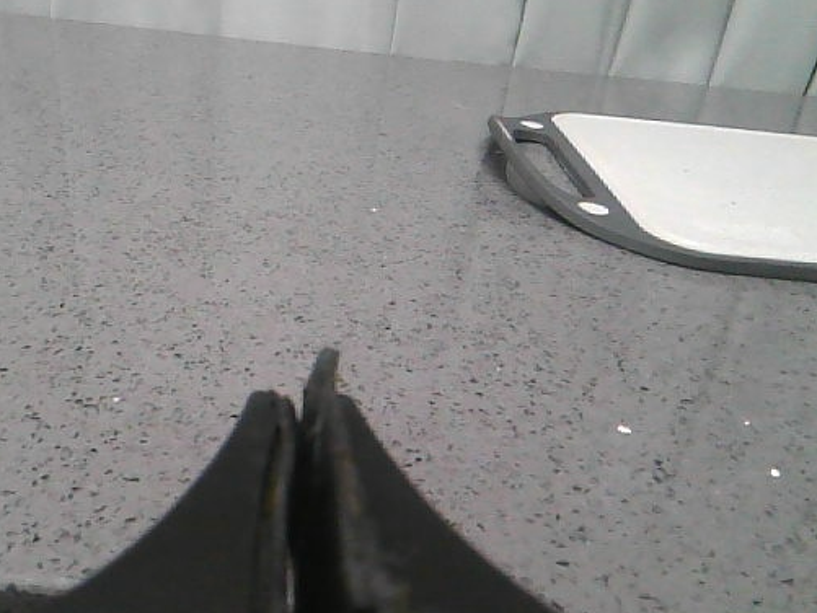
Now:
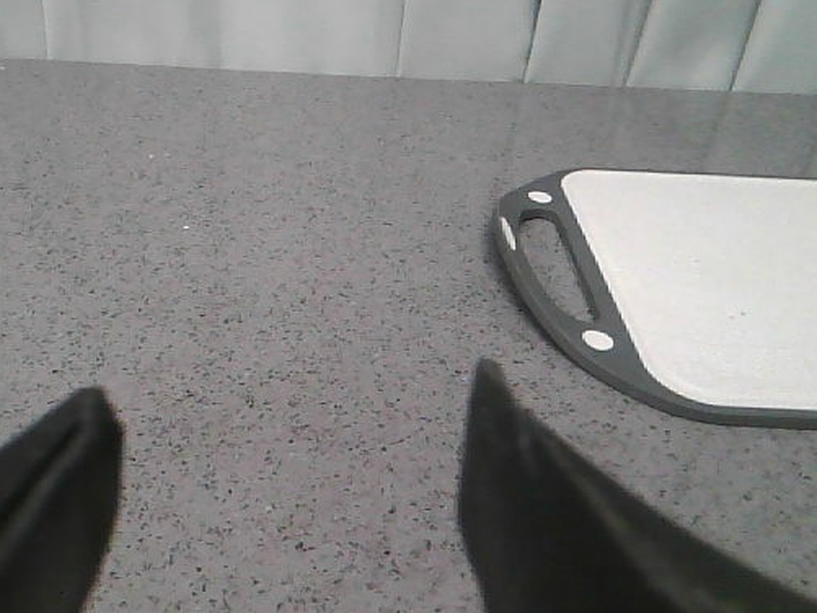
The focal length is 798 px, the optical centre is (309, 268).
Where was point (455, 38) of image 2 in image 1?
[447, 19]
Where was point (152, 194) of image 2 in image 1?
[151, 103]
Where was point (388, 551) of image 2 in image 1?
[387, 328]
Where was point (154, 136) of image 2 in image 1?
[153, 71]
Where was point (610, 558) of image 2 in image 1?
on the gripper
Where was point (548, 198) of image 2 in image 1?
[540, 125]
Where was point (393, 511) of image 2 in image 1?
[392, 304]
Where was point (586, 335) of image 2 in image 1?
[582, 204]
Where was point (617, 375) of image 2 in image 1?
[613, 231]
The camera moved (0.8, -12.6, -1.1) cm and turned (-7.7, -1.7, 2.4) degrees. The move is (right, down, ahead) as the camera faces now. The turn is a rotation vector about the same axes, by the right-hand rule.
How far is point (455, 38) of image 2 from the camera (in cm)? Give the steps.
In image 1: (447, 19)
Lens distortion: small
Without the rotation = (447, 19) rotated by (7.7, 1.7, -2.4) degrees = (466, -113)
Parallax in y = -113 - 38 = -151 px
Pixels from centre = -113 - 268 = -381 px
Depth = (focal length × move down - pixels from centre × move ahead) / parallax = (798 × (-12.6) - (-381) × (-1.1)) / (-151) = (-10054.8 - 419.1) / (-151) = -10473.9 / (-151) = 69.4 cm
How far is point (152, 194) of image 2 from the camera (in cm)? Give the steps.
In image 1: (151, 103)
Lens distortion: small
Without the rotation = (151, 103) rotated by (7.7, 1.7, -2.4) degrees = (161, -5)
Parallax in y = -5 - 194 = -199 px
Pixels from centre = -5 - 268 = -273 px
Depth = (focal length × move down - pixels from centre × move ahead) / parallax = (798 × (-12.6) - (-273) × (-1.1)) / (-199) = (-10054.8 - 300.3) / (-199) = -10355.1 / (-199) = 52.0 cm
